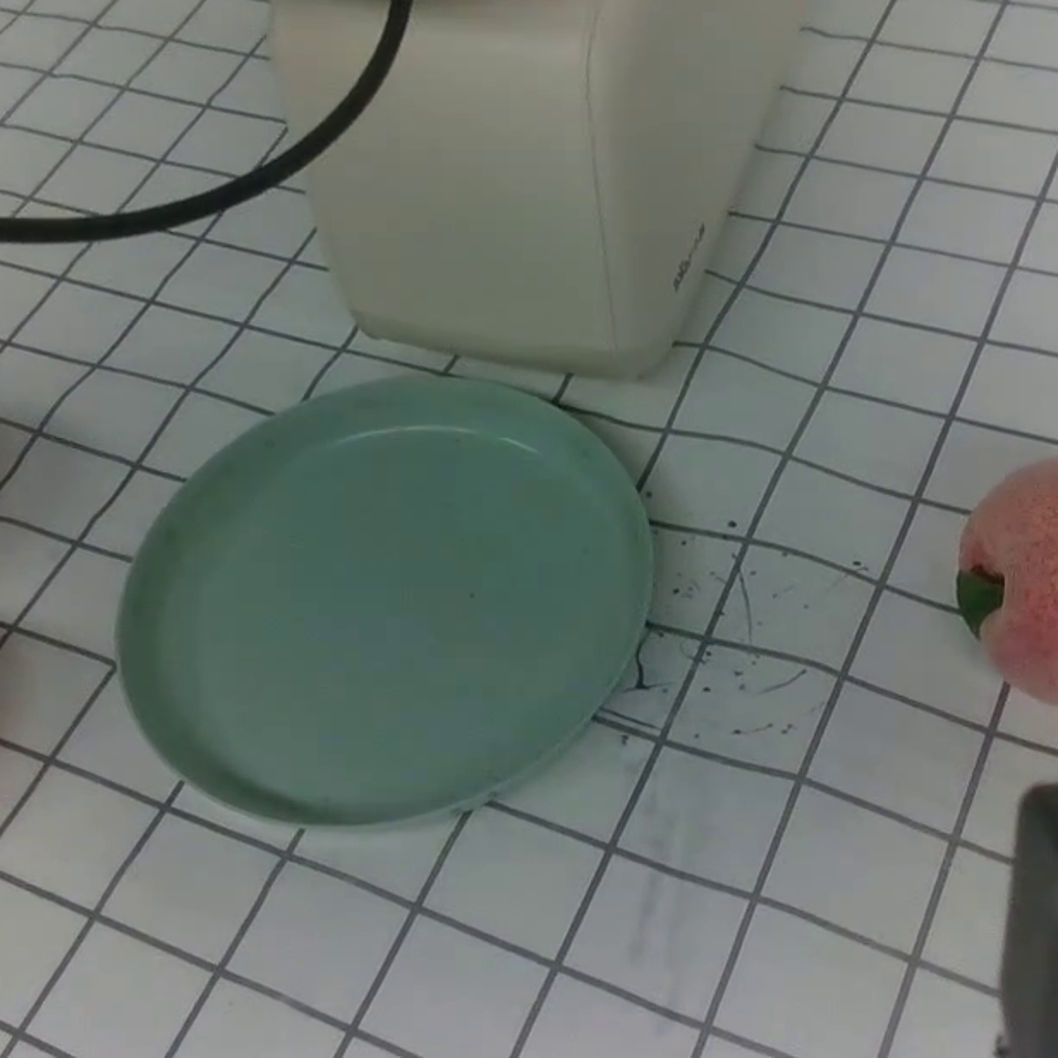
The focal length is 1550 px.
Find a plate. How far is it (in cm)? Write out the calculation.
Position in the image: (383, 601)
Endpoints: (118, 661), (652, 545)
Size in the image = sqrt((652 - 118)^2 + (661 - 545)^2) = 546 px
True size: about 18.8 cm
Distance = focal length * true size / size in the image = 1550 * 18.8 / 546 = 53.4 cm
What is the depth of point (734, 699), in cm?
51.0
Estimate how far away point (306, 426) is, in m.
0.59
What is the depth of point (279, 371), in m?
0.64
